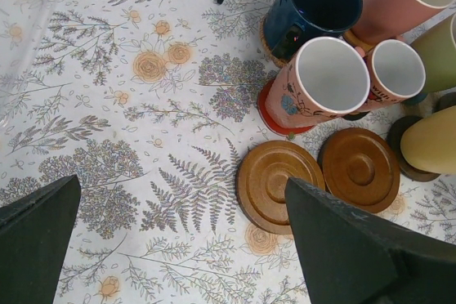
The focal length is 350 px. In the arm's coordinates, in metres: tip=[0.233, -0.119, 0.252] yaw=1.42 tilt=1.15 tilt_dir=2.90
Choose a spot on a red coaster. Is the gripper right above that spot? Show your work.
Red coaster: at (279, 129)
Spot straight below the gripper: (138, 217)
Offset right in the image ≈ 0.168 m
Offset up in the image ≈ 0.107 m
Image right, in the arm's axes = (cos(yaw), sin(yaw)) = (cos(1.42), sin(1.42)) = (0.150, 0.989)
Image up, in the arm's axes = (-sin(yaw), cos(yaw)) = (-0.989, 0.150)
Move = offset right × image right + offset up × image up = 0.168 × (0.150, 0.989) + 0.107 × (-0.989, 0.150) = (-0.081, 0.182) m
Goal = tip + move = (0.233, -0.119) + (-0.081, 0.182) = (0.152, 0.063) m
Distance to move = √((-0.081)² + 0.182²) = 0.199 m
Lined up (within 0.02 m)? 0.199 ≥ 0.02, so no
